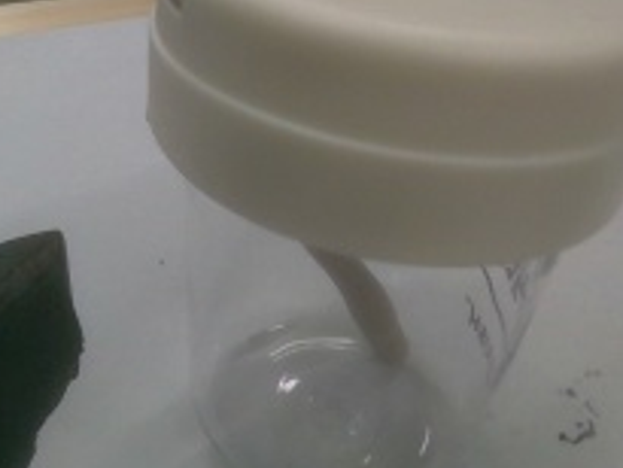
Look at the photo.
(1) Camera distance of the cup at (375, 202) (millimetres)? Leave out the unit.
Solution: 82
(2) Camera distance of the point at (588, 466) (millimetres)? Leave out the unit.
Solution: 168
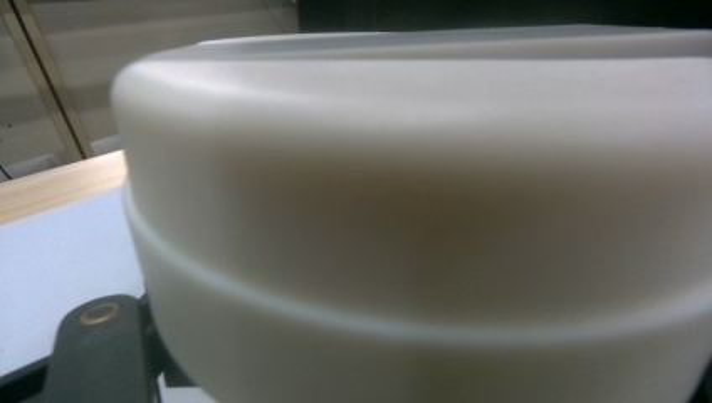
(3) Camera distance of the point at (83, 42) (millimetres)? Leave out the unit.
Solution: 1069
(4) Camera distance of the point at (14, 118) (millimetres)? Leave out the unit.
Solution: 1026
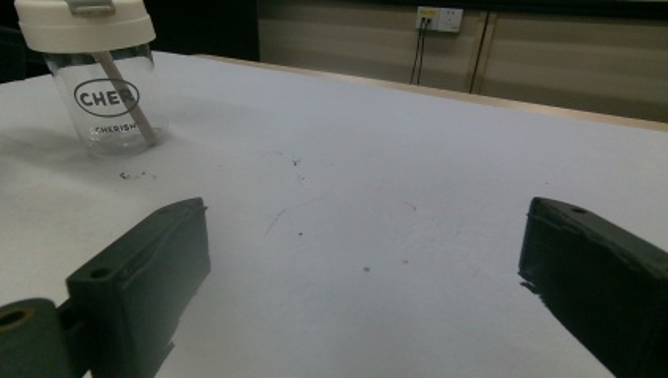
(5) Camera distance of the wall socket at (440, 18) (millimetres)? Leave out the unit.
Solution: 1335
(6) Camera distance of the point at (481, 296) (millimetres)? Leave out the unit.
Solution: 166
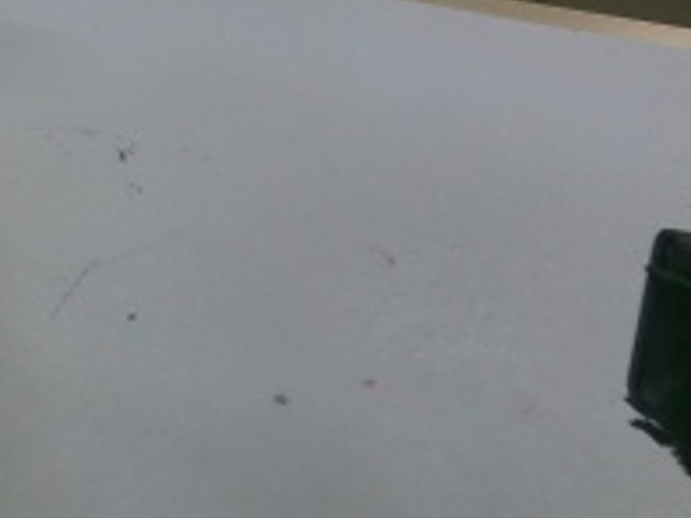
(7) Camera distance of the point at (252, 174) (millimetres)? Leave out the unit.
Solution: 261
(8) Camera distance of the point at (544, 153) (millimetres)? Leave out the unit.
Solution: 293
